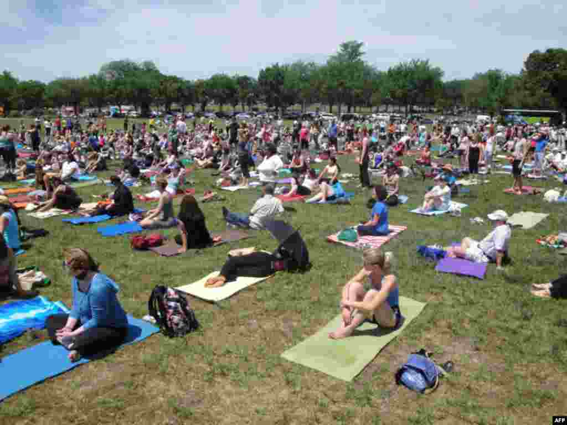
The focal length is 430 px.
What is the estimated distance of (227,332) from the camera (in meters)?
5.41

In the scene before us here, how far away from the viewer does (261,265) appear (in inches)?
279

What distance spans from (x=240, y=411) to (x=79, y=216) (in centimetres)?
875

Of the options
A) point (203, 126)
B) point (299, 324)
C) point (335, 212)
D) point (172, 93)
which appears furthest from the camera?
point (172, 93)

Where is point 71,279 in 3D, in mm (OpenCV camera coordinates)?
(-3442, 1091, 7004)

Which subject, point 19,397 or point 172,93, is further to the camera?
point 172,93

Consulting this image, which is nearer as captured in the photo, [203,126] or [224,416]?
[224,416]

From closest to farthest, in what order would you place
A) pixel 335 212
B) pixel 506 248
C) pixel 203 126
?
pixel 506 248, pixel 335 212, pixel 203 126

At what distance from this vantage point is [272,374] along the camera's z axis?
14.9 ft

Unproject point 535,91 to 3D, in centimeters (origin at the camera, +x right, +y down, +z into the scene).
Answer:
(3597, -1726, 6162)

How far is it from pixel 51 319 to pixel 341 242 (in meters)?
5.42

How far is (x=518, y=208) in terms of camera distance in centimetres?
1198

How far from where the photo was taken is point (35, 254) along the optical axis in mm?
8195

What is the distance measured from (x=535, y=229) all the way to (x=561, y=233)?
788 mm

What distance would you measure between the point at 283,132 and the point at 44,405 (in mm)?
28659

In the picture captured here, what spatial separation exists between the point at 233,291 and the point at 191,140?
63.8ft

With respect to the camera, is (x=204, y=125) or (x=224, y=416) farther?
(x=204, y=125)

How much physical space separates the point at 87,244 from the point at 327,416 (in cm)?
675

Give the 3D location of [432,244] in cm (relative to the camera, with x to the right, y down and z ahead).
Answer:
(302, 66, 876)

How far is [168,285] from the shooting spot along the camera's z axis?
6836 millimetres

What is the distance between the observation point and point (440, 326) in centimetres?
555

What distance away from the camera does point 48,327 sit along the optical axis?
5.05 metres

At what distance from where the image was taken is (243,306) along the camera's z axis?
20.0 ft
